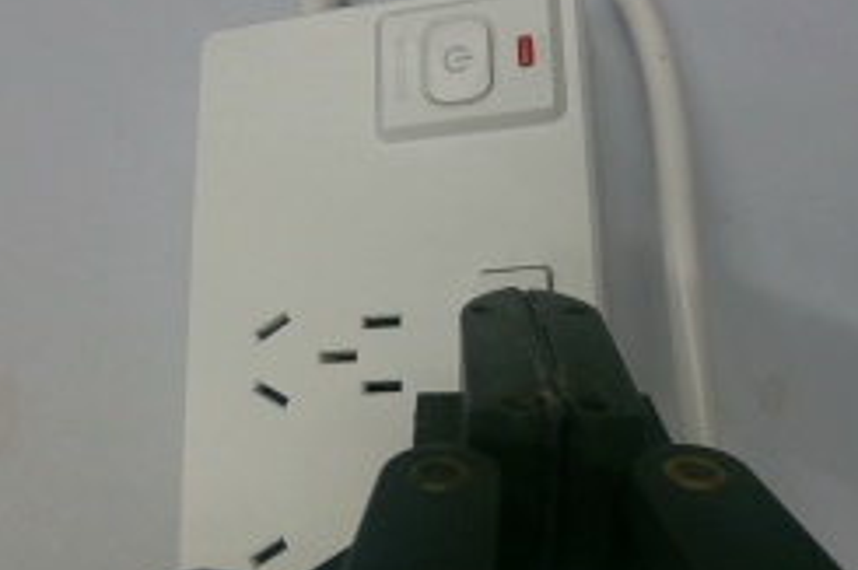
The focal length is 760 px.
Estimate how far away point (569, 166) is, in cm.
14.3
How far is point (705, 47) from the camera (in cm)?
16.6
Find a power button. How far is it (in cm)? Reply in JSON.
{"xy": [457, 61], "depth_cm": 15.0}
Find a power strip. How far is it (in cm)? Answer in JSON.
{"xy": [400, 239], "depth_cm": 14.9}
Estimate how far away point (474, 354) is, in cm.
8.7
